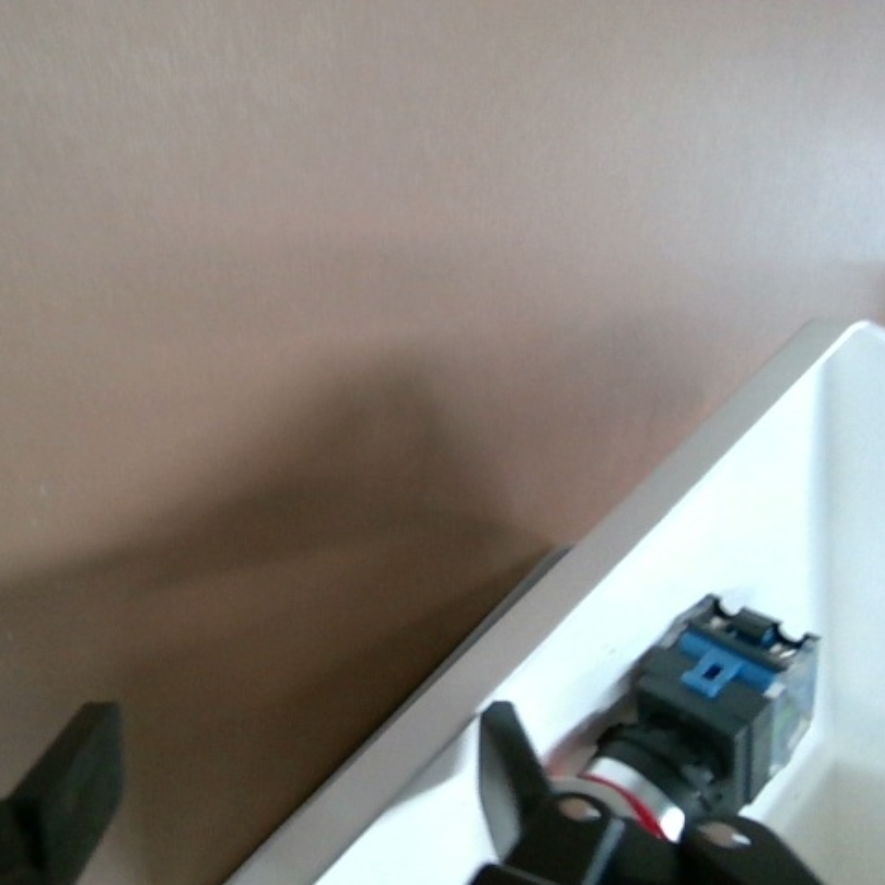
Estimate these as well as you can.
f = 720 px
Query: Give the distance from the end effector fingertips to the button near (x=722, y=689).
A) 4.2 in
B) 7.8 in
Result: A
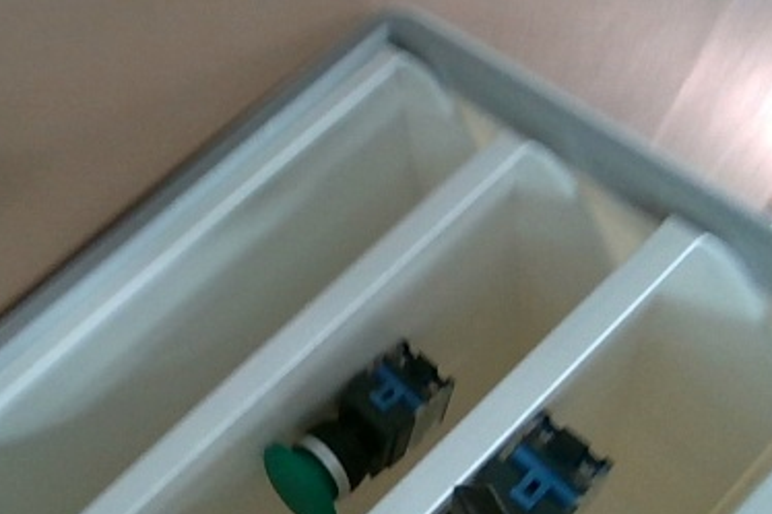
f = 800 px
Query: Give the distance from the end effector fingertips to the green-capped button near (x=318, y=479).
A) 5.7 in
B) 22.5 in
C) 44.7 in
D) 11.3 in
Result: A
